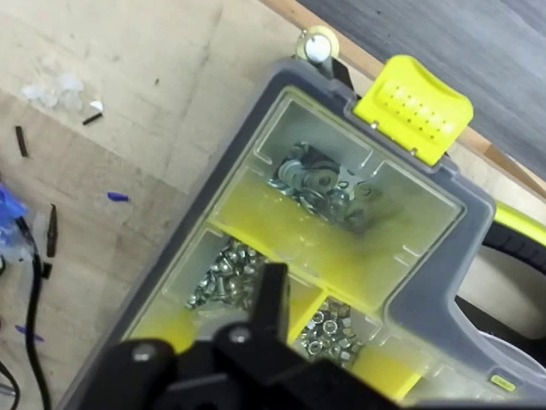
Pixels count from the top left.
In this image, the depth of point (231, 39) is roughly 34 cm.
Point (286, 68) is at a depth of 25 cm.
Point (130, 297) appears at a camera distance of 30 cm.
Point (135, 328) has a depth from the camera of 31 cm.
